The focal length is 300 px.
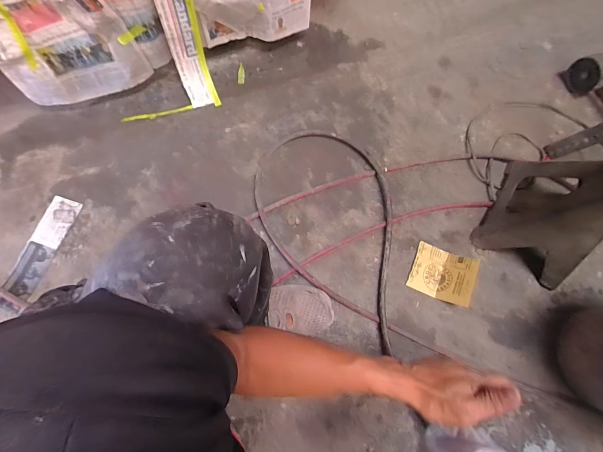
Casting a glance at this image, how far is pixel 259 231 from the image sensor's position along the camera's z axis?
73.2 cm

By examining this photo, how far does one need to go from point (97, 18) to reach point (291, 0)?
479 millimetres

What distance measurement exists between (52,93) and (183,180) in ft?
1.44

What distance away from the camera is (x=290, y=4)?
0.82 meters

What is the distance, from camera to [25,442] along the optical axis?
0.09 m

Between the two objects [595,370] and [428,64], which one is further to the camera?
[428,64]

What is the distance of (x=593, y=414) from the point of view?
0.52 meters

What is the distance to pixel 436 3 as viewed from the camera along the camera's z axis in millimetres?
997

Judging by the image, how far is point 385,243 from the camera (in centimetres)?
71.1

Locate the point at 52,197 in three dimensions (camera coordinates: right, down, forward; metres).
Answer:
(-0.624, -0.072, 0.753)

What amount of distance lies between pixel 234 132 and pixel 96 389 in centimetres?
77.3

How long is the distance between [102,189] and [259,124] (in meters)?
0.43

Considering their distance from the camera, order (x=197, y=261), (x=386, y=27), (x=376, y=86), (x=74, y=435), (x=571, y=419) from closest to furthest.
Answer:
(x=74, y=435), (x=197, y=261), (x=571, y=419), (x=376, y=86), (x=386, y=27)

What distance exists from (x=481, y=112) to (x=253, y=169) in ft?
2.12

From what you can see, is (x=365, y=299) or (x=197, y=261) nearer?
(x=197, y=261)

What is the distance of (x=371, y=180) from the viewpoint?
76.4 cm

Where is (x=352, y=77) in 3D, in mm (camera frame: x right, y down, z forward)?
(152, -441, 893)

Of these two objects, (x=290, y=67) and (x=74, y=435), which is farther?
(x=290, y=67)

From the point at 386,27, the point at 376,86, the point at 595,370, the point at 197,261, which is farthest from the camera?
the point at 386,27

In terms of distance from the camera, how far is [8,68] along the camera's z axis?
28.78 inches

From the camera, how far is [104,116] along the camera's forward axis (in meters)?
0.86

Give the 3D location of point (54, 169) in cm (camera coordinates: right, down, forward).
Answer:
(-64.8, -14.8, 78.9)

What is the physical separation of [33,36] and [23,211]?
0.41 meters
